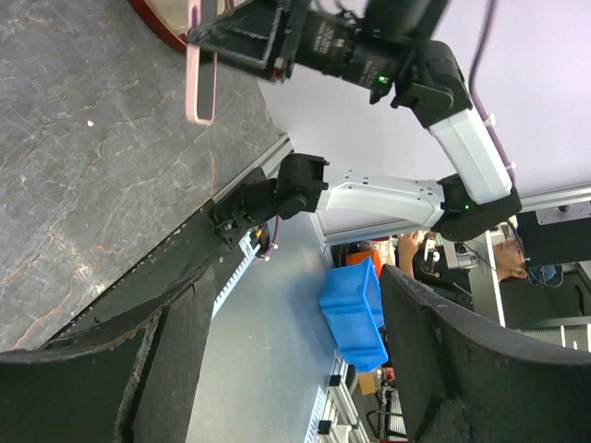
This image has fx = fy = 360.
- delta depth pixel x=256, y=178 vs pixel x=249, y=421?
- 143 mm
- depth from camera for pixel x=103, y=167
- 380 mm
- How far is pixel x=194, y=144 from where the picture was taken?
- 531 mm
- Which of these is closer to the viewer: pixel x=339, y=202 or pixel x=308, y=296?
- Pixel x=339, y=202
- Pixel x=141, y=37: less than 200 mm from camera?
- No
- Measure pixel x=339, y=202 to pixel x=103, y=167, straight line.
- 319 mm
